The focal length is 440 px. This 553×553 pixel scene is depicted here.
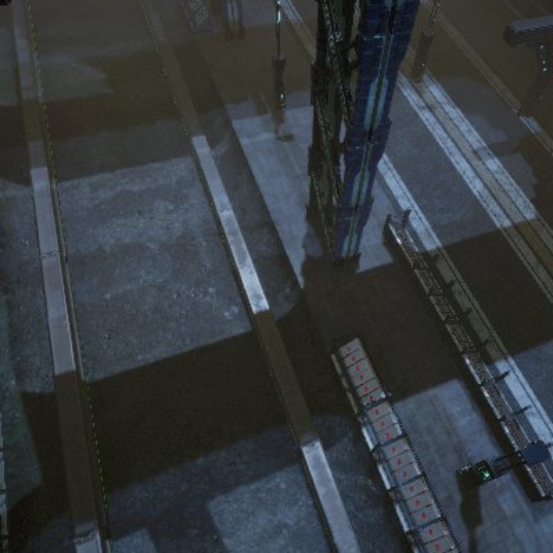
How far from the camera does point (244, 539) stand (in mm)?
13361

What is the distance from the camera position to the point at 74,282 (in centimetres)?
1834

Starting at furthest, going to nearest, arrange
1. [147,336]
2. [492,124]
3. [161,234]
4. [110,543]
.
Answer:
1. [492,124]
2. [161,234]
3. [147,336]
4. [110,543]

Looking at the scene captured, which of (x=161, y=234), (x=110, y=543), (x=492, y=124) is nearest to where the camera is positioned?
(x=110, y=543)

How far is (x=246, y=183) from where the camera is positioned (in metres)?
20.1

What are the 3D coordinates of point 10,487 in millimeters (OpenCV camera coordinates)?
(-7411, 6015, 13716)

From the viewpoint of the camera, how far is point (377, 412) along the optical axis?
1350cm

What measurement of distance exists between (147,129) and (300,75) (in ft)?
26.3

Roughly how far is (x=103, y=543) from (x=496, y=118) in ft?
78.2

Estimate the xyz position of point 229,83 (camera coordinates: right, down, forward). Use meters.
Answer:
(-2.15, -9.47, 22.78)

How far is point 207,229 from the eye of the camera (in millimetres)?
19487

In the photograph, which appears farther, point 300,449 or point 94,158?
point 94,158

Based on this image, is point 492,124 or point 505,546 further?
point 492,124

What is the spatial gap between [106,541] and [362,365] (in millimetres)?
9047

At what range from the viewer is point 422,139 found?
67.5 ft

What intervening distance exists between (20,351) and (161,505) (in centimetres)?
714

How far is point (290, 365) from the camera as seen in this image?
50.5 feet

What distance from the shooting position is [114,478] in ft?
47.6

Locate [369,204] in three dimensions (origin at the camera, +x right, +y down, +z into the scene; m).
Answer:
(3.05, -2.31, 14.07)

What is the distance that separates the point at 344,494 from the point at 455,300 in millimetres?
7943

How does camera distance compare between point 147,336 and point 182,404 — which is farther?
point 147,336

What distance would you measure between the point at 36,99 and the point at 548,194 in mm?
23999

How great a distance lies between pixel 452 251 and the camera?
1719 cm
